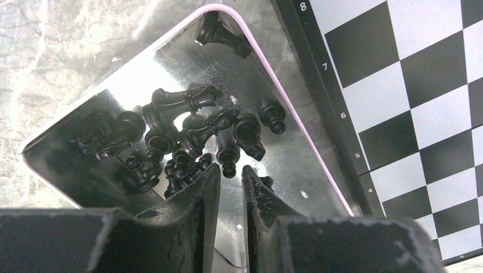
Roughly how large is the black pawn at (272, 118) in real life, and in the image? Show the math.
Real size ≈ 1.9 cm
Edge pixels: (272, 100), (272, 131)
Apparent size = 131 - 100 = 31 px
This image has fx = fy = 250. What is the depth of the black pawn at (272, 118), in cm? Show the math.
Distance from the camera = focal length * real size / apparent size = 250 * 1.9 / 31 = 15.3 cm
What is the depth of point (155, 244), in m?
0.047
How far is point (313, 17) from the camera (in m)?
0.117
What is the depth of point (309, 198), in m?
0.189
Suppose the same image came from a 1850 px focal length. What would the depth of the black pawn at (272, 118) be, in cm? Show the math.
Distance from the camera = focal length * real size / apparent size = 1850 * 1.9 / 31 = 113.4 cm
